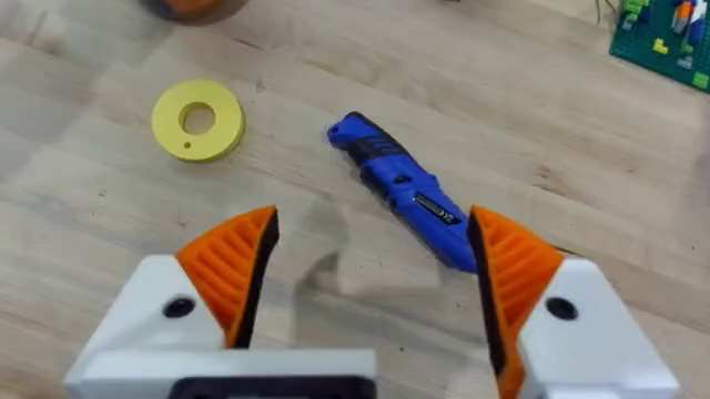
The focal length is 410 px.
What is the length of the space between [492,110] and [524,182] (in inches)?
3.50

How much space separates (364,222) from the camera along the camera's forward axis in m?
0.421

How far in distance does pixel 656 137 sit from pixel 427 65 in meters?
0.278

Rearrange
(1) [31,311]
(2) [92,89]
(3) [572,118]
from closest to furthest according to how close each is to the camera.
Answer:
(1) [31,311]
(2) [92,89]
(3) [572,118]

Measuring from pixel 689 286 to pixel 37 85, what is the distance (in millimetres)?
722

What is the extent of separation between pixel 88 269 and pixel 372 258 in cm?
27.4

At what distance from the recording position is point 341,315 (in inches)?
15.72

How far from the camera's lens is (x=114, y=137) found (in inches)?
16.45

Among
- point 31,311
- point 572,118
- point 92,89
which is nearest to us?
point 31,311

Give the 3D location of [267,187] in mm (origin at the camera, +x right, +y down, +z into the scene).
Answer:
(-95, -5, 420)

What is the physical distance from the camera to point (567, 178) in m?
0.450

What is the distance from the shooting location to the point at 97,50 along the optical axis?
1.431 ft

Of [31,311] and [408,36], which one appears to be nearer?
[31,311]

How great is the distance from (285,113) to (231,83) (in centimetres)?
6.8

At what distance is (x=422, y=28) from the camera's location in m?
0.475

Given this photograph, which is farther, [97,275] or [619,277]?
[619,277]

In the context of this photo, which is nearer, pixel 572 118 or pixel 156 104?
pixel 156 104

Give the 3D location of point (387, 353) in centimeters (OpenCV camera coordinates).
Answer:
(2.7, 15.6, 39.6)

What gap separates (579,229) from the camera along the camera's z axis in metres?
0.439

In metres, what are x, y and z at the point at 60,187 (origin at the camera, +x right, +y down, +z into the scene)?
(-0.297, -0.005, 0.403)

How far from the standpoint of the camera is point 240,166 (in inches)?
16.63

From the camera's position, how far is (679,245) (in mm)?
444

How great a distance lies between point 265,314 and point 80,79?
315 millimetres
